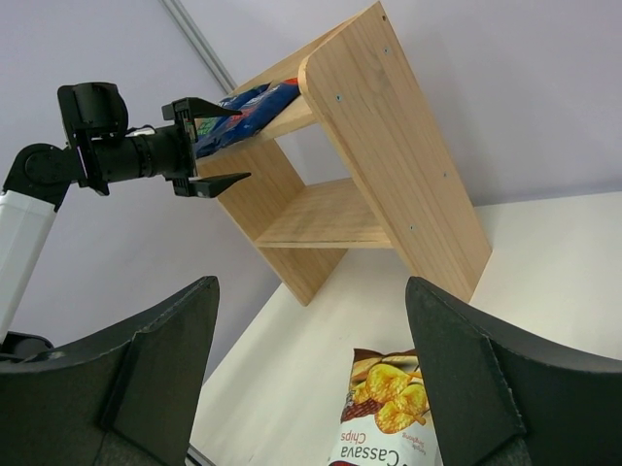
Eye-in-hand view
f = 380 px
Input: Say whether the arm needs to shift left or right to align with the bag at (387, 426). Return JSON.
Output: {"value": "right"}
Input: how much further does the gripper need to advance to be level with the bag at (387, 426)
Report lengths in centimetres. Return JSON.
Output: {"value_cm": 4.4}
